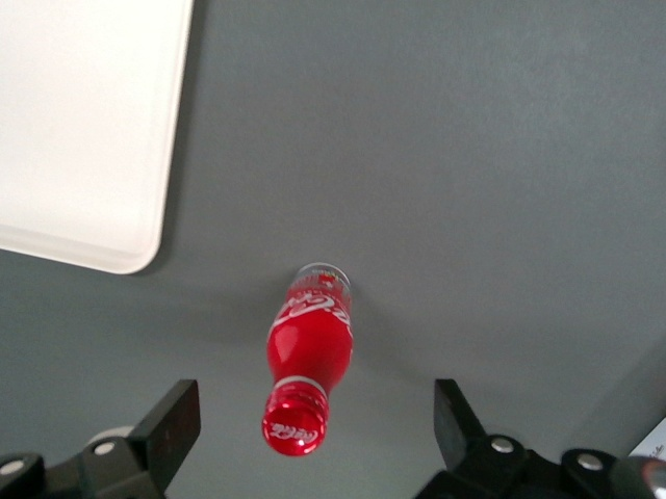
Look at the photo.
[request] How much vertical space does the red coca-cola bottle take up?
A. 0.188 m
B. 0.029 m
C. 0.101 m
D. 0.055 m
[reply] A.
